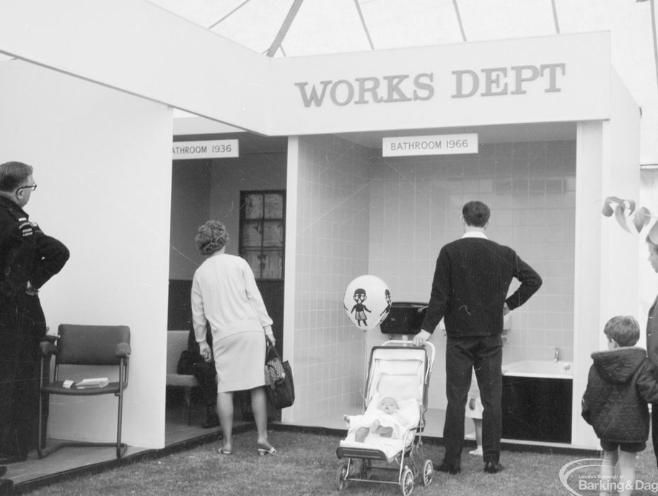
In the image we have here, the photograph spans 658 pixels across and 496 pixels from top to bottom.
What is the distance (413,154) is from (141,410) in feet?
9.90

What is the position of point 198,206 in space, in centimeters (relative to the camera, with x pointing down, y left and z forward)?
(-48, 152, 1013)

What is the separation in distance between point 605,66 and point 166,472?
4319 mm

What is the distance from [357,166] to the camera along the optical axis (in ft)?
29.2

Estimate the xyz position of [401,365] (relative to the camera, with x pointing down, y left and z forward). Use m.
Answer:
(0.79, -0.49, 5.88)

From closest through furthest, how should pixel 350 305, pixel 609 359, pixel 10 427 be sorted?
1. pixel 609 359
2. pixel 10 427
3. pixel 350 305

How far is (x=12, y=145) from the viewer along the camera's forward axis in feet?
21.9

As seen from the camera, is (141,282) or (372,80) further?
(372,80)

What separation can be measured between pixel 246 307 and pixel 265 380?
0.56 metres

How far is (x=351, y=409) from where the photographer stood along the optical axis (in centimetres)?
863

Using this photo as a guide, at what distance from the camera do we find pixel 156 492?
525 centimetres

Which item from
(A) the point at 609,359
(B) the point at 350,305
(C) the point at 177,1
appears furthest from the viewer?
(C) the point at 177,1

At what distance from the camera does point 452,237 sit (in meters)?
8.95

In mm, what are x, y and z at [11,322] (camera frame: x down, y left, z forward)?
(434, 1851, 5099)

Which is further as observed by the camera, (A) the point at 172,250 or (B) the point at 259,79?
(A) the point at 172,250

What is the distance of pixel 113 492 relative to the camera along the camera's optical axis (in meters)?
5.22

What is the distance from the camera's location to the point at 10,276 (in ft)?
16.6

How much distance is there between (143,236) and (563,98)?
3338 millimetres

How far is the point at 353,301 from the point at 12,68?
3250 mm

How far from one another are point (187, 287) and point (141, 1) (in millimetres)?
4393

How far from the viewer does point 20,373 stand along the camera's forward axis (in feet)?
19.3

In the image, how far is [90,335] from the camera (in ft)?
20.2

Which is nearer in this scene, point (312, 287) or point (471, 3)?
point (312, 287)
